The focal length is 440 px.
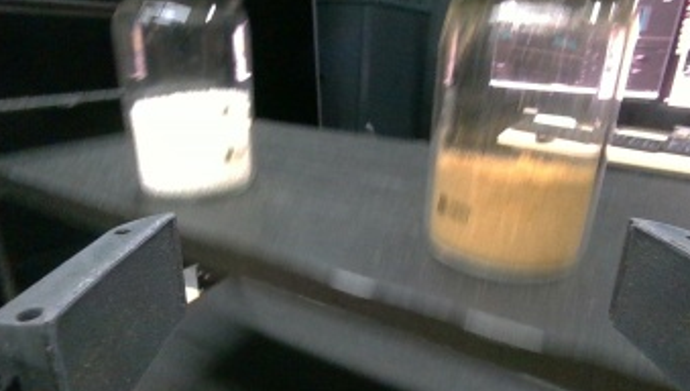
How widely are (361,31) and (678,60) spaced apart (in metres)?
1.29

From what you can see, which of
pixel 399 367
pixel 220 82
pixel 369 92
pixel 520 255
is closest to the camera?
pixel 520 255

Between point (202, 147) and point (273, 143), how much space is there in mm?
123

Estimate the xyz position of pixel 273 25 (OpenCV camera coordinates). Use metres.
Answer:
(-0.221, -0.530, 1.384)

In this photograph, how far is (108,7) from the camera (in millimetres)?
1195

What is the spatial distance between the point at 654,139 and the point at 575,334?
1.62 m

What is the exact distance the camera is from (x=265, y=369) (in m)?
0.54

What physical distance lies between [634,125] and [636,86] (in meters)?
0.17

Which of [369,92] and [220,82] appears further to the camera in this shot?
[369,92]

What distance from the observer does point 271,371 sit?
532 millimetres

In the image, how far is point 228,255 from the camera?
16.9 cm

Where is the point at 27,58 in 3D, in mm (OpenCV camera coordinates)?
(-755, -327, 1065)

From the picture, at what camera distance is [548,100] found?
0.467ft

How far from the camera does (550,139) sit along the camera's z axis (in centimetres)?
14.5

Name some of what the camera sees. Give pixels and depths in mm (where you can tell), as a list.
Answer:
- brown jar (524, 125)
- white jar (190, 86): 188 mm

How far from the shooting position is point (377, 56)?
5.491 ft

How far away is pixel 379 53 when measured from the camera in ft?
5.53

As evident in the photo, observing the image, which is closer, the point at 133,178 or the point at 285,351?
the point at 133,178
